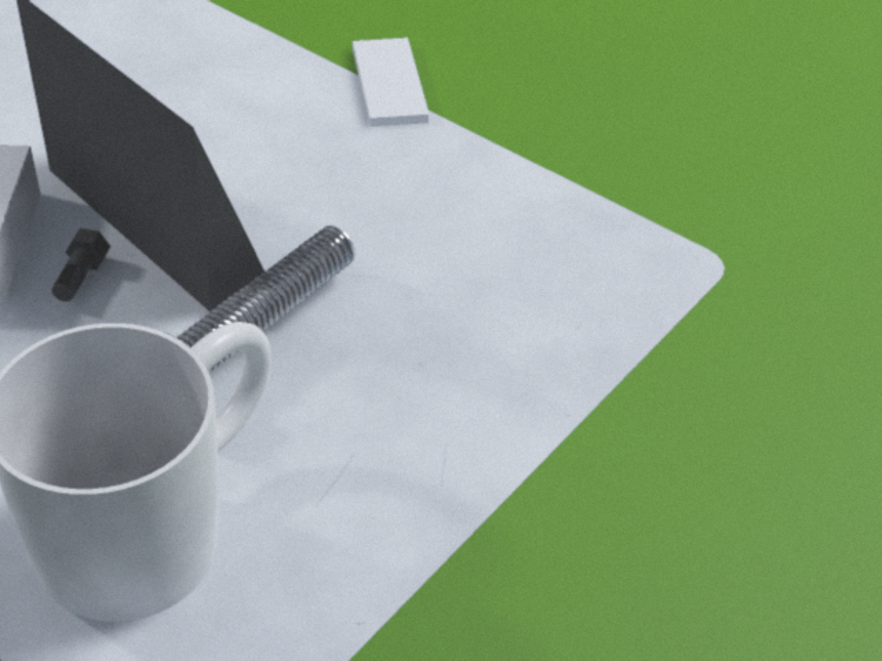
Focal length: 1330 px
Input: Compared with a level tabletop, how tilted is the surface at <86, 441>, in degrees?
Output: 86 deg
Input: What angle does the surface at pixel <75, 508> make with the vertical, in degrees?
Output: 0 deg
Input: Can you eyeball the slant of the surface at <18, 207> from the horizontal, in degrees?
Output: 90 deg
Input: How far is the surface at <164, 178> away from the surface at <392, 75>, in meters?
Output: 0.19 m
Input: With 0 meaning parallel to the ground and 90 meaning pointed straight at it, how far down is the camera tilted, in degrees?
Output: 45 deg
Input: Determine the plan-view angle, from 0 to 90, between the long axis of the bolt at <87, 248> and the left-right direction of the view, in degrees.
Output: 79 deg
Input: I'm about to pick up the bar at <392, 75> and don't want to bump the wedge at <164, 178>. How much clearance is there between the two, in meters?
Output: 0.11 m
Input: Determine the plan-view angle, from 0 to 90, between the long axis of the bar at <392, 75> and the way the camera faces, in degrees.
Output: 13 deg
